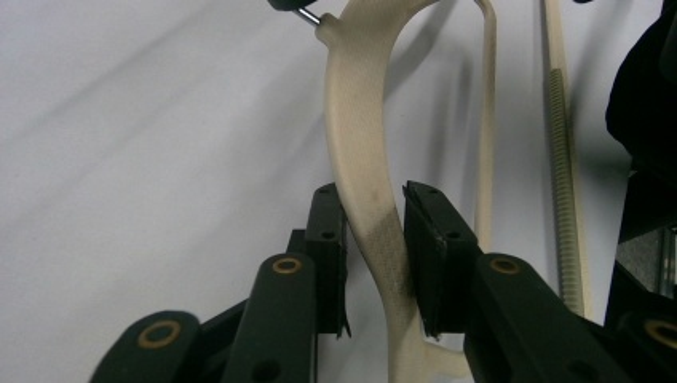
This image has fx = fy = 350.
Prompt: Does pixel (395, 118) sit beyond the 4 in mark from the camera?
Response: Yes

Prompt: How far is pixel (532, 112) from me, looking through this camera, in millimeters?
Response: Around 169 mm

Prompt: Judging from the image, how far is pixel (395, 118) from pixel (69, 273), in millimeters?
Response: Around 119 mm

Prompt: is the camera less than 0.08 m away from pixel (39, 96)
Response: No

